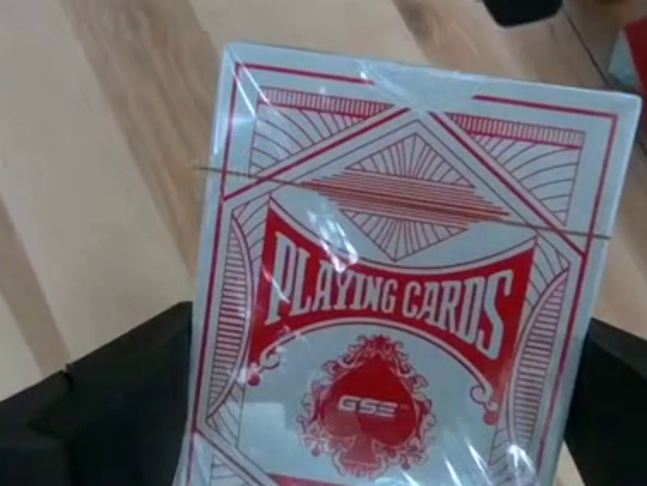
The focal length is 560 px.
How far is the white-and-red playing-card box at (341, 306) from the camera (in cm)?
9.2
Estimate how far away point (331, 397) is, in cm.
9.3
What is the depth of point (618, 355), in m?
0.081
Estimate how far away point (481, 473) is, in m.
0.092
